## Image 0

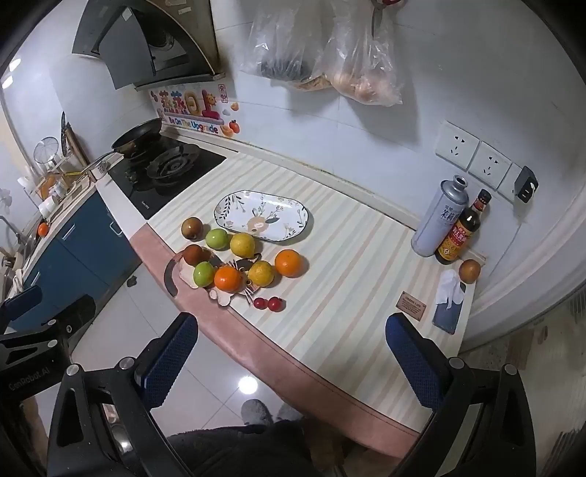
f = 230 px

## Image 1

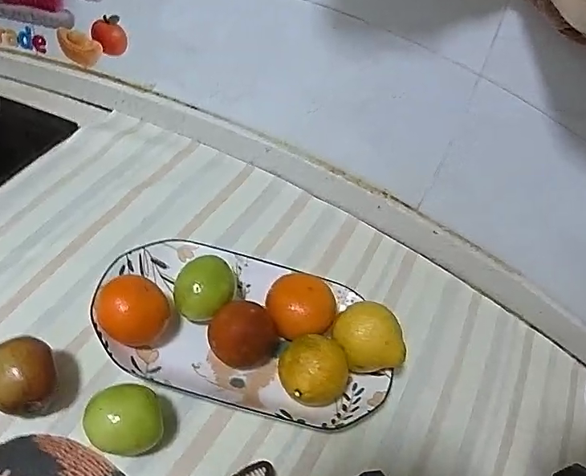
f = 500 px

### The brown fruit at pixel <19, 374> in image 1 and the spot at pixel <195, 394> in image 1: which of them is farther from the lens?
spot at pixel <195, 394> in image 1

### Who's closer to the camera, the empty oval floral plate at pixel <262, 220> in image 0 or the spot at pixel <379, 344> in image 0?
spot at pixel <379, 344> in image 0

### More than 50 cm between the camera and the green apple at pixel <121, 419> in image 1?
No.

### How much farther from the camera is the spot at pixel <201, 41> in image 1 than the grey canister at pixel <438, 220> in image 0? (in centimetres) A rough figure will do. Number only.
11

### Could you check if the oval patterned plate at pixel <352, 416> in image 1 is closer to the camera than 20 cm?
No.

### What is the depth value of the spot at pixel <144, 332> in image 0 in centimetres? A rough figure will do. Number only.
122

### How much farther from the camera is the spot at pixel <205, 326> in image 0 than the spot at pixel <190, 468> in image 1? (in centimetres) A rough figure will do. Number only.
13

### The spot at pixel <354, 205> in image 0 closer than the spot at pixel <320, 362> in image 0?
No.

